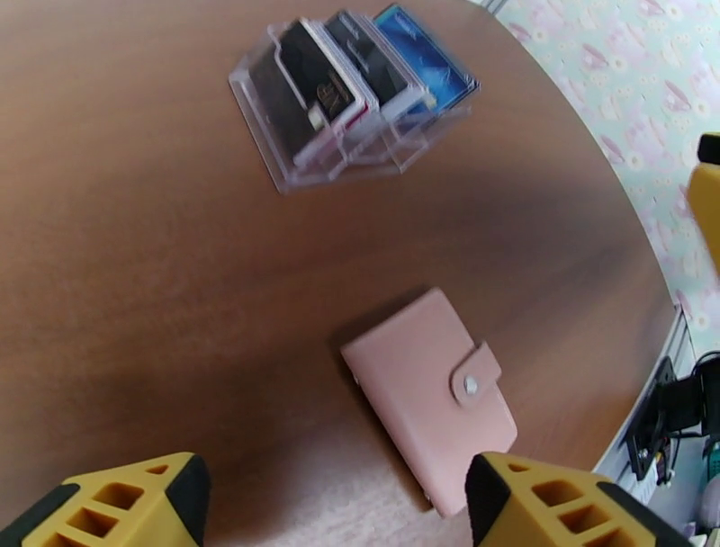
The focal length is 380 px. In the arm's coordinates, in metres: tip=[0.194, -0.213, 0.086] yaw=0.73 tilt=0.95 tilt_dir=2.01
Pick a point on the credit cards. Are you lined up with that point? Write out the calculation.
Credit cards: at (357, 80)
Spot straight below the gripper: (283, 456)
Gap right in the picture ≈ 0.015 m
Gap up in the picture ≈ 0.184 m
Picture right, in the arm's axes = (cos(yaw), sin(yaw)) = (cos(0.73), sin(0.73)) = (0.745, 0.667)
Picture up, in the arm's axes = (-sin(yaw), cos(yaw)) = (-0.667, 0.745)
Move = gap right × picture right + gap up × picture up = 0.015 × (0.745, 0.667) + 0.184 × (-0.667, 0.745) = (-0.112, 0.147) m
Target = tip + move = (0.194, -0.213) + (-0.112, 0.147) = (0.082, -0.066) m
Length of the move = √((-0.112)² + 0.147²) = 0.185 m
Lined up (within 0.02 m)? 0.185 ≥ 0.02, so no
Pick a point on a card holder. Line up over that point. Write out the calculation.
Card holder: at (430, 399)
Spot straight below the gripper: (283, 456)
Gap right in the picture ≈ 0.072 m
Gap up in the picture ≈ 0.028 m
Picture right, in the arm's axes = (cos(yaw), sin(yaw)) = (cos(0.73), sin(0.73)) = (0.745, 0.667)
Picture up, in the arm's axes = (-sin(yaw), cos(yaw)) = (-0.667, 0.745)
Move = gap right × picture right + gap up × picture up = 0.072 × (0.745, 0.667) + 0.028 × (-0.667, 0.745) = (0.035, 0.069) m
Target = tip + move = (0.194, -0.213) + (0.035, 0.069) = (0.229, -0.144) m
Length of the move = √(0.035² + 0.069²) = 0.077 m
Lined up already (within 0.02 m)? 0.077 ≥ 0.02, so no
